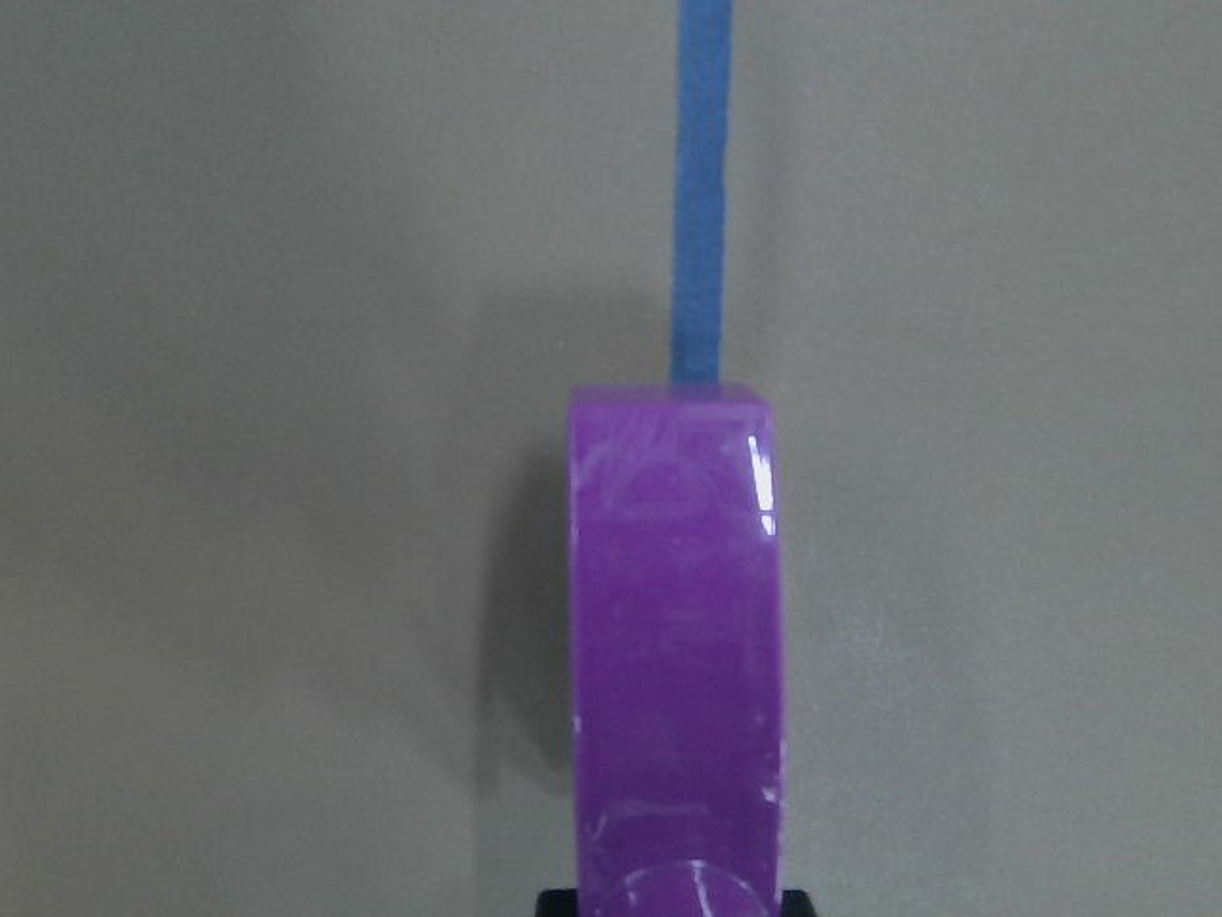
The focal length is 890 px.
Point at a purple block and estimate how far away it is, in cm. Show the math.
Position in the image: (673, 495)
Edges: (572, 654), (780, 649)
Apparent span = sqrt((780 - 572)^2 + (654 - 649)^2) = 208 px
Actual span ≈ 3.3 cm
Depth = focal length * actual span / apparent span = 890 * 3.3 / 208 = 14.1 cm
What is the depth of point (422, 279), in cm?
16.5
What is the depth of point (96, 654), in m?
0.17
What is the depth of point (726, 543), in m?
0.14
